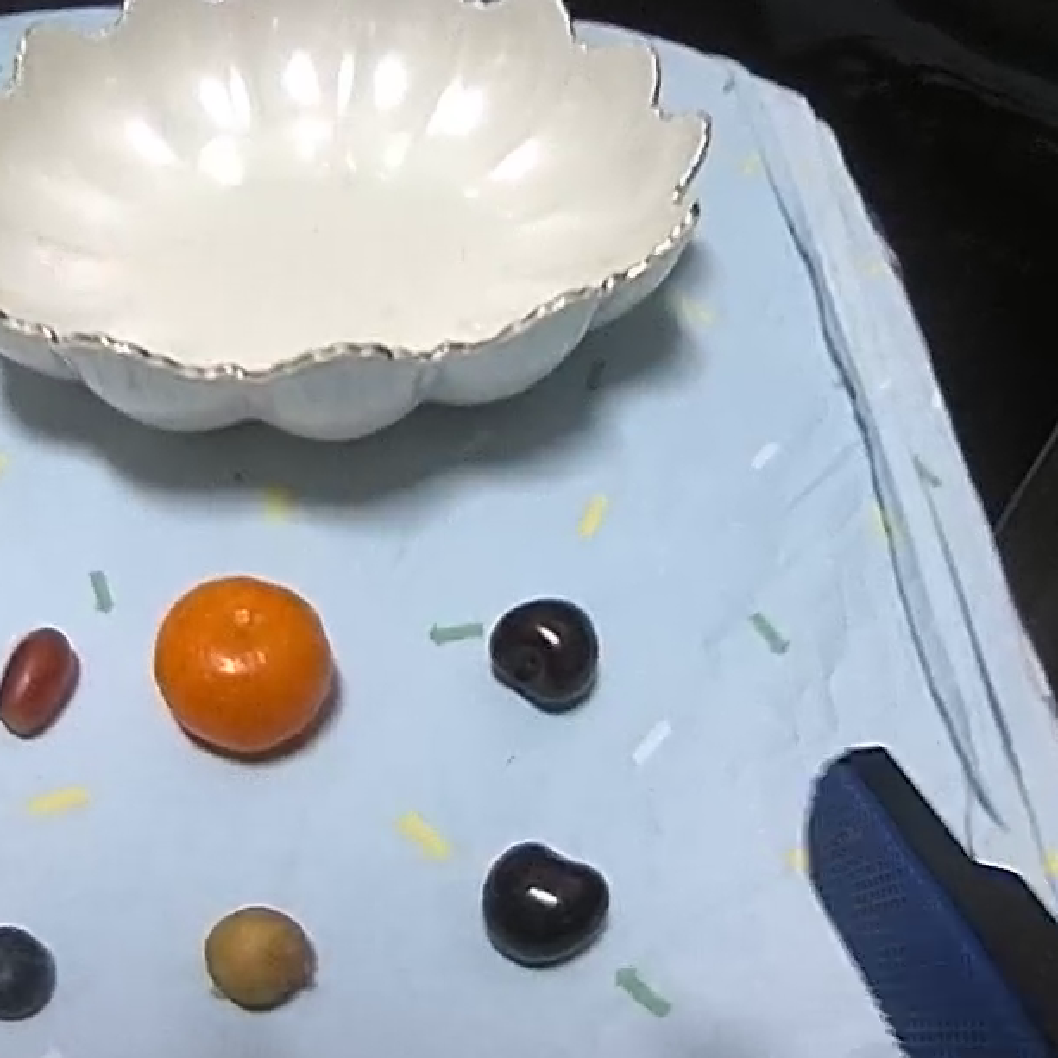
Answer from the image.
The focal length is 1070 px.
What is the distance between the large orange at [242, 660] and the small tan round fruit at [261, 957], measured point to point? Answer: 0.072 m.
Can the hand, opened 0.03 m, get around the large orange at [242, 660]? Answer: No.
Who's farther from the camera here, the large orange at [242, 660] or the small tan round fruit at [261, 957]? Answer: The large orange.
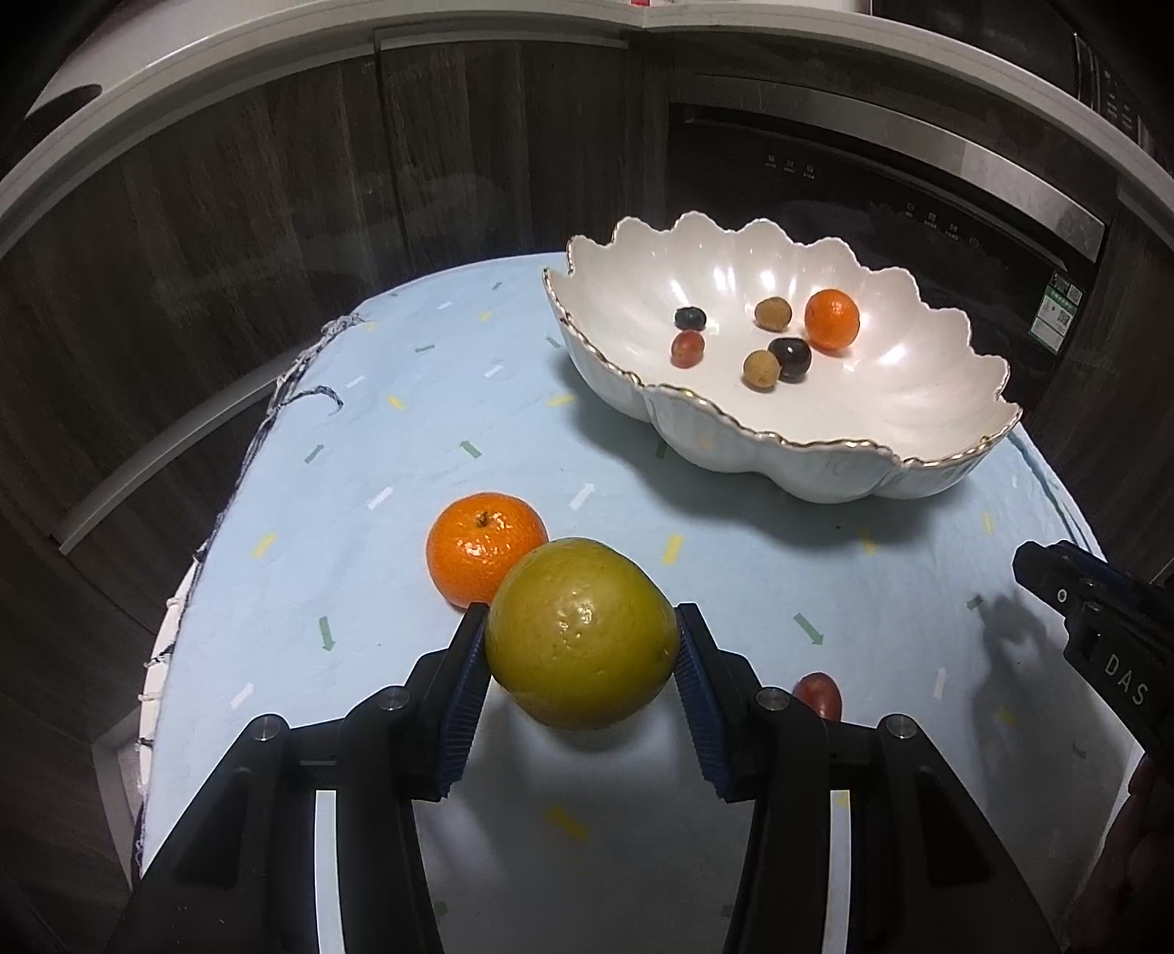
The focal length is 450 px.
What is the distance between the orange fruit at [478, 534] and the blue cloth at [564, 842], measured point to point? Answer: 0.107 m.
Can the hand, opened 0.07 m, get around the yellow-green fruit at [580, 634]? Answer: Yes.
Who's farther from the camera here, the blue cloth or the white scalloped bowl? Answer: The white scalloped bowl.
